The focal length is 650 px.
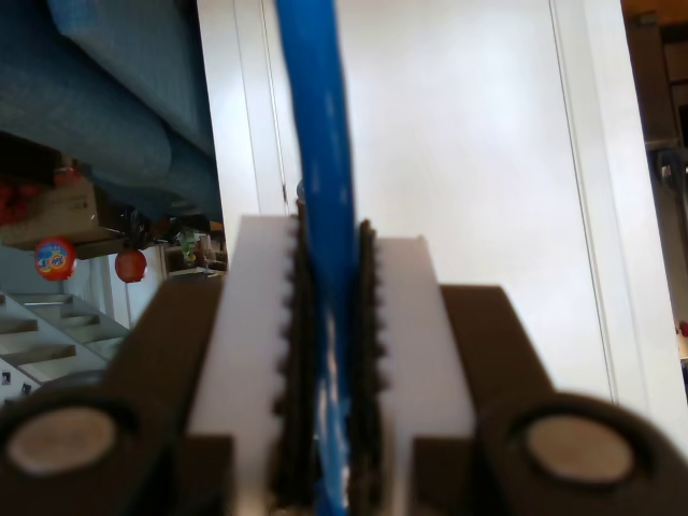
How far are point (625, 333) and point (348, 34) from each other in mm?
1028

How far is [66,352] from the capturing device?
386.0cm

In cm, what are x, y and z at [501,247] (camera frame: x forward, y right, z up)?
(167.0, 38.1, 2.0)

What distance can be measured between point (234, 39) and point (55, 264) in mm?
2227

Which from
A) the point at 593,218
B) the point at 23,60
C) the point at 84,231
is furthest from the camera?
the point at 84,231

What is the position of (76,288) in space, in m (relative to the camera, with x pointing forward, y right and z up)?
(4.047, -1.687, -0.202)

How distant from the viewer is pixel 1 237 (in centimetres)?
337.4

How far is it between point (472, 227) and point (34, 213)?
2534 millimetres

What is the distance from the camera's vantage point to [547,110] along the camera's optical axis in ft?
5.392

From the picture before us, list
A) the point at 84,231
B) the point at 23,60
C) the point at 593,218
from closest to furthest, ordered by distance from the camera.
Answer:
1. the point at 23,60
2. the point at 593,218
3. the point at 84,231

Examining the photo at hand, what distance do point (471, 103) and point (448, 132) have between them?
0.091 metres

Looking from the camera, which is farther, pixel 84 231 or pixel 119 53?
pixel 84 231

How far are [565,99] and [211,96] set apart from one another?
36.21 inches

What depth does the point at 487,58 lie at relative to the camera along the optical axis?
1.657m

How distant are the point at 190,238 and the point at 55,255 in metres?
0.775

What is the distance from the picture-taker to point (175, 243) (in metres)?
3.981

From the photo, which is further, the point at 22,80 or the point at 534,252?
the point at 534,252

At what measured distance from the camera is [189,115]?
1.581m

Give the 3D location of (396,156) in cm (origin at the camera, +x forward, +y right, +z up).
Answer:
(169.9, 11.5, 25.8)

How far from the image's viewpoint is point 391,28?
168.9 cm

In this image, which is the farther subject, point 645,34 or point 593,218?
point 645,34

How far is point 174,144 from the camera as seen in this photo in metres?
1.660

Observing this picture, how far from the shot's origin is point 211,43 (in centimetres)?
175.7
